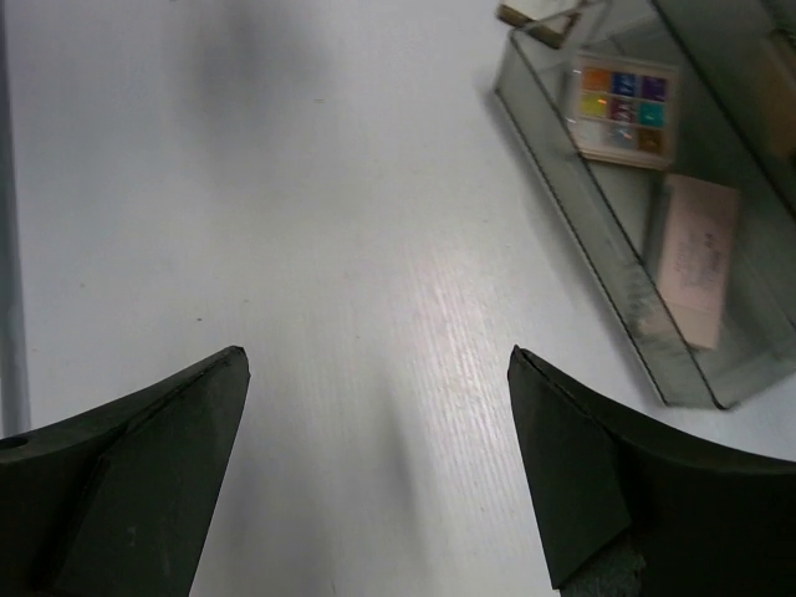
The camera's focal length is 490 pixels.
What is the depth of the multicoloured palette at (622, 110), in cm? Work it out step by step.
True size ≈ 7.0 cm
Edges: (568, 104), (676, 117)
Size in pixels = √((676 - 568)² + (117 - 104)²) = 109 px
Depth = focal length × true size / size in pixels = 490 × 7.0 / 109 = 31.5 cm
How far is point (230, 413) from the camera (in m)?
0.13
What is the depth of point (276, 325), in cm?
29.8
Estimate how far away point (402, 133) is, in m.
0.33
